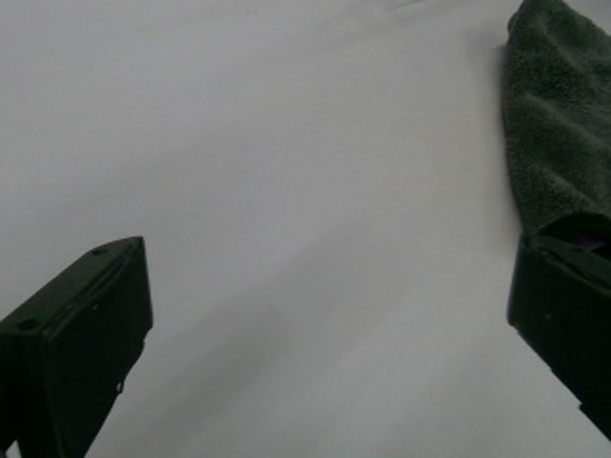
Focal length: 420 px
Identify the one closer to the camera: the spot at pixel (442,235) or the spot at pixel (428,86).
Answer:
The spot at pixel (442,235).
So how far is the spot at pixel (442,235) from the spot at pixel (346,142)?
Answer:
69 millimetres.
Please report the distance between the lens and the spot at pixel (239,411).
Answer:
140 millimetres.
